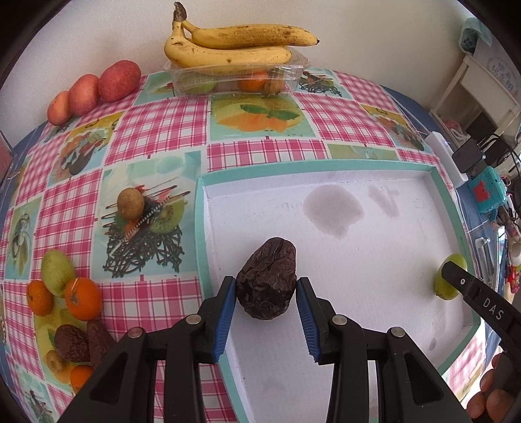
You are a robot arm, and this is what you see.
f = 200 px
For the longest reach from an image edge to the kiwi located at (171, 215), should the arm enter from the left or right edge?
right
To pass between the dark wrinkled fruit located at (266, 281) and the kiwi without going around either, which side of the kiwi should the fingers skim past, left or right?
right
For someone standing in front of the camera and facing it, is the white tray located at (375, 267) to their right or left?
left
